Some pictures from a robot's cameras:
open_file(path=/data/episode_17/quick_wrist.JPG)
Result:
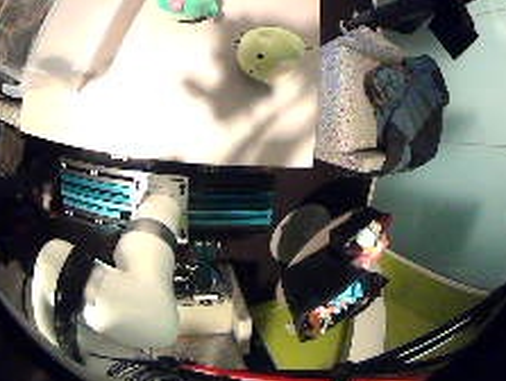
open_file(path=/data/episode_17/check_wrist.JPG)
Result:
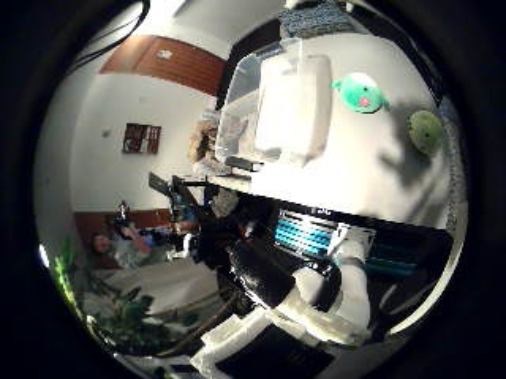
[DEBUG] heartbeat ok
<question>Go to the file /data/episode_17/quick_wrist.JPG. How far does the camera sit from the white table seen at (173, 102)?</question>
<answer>Around 29.6 cm.</answer>
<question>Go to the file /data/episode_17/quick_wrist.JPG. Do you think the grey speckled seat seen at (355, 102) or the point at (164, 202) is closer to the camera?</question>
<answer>The point at (164, 202).</answer>
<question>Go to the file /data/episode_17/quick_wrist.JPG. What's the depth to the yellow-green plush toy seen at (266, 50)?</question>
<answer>Around 22.2 cm.</answer>
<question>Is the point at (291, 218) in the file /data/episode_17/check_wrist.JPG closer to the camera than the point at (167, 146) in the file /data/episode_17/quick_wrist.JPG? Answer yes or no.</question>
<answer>No.</answer>
